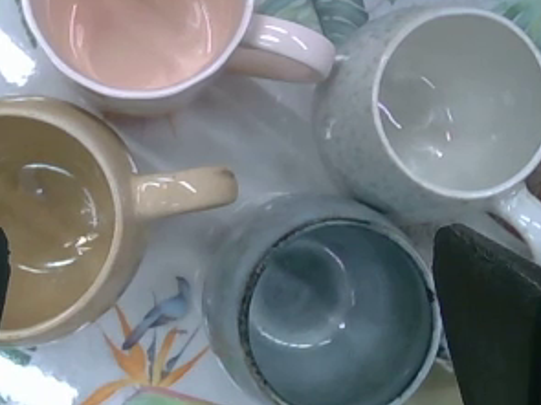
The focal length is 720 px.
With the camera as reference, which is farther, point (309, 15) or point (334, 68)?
point (309, 15)

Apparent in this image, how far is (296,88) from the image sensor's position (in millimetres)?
364

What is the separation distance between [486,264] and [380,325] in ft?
0.724

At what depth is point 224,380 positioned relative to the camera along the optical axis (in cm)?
36.1

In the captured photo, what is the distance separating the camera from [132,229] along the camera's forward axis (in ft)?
0.883

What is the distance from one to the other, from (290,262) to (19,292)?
5.06 inches

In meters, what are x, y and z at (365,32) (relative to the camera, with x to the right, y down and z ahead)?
(0.041, -0.075, 0.314)

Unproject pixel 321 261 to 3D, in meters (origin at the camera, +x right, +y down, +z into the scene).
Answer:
(0.025, 0.028, 0.357)

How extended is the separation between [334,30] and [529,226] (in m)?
0.138

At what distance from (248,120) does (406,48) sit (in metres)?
0.084

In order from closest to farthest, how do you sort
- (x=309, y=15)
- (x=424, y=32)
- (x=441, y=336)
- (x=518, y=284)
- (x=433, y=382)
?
(x=518, y=284) → (x=441, y=336) → (x=424, y=32) → (x=433, y=382) → (x=309, y=15)

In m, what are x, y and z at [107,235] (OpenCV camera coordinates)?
(-0.064, 0.013, 0.282)

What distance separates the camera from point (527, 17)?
39.0cm

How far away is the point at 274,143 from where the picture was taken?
0.363 metres

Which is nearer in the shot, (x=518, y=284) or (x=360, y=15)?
(x=518, y=284)

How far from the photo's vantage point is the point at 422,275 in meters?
0.285

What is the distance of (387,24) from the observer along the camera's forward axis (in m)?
0.300

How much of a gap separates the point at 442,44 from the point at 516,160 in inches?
2.40

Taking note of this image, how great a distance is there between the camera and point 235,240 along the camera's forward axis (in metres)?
0.308

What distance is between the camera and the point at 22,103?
0.854ft

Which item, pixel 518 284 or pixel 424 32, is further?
pixel 424 32

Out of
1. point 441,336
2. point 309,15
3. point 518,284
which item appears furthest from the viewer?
point 309,15

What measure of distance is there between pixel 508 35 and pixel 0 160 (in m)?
0.219
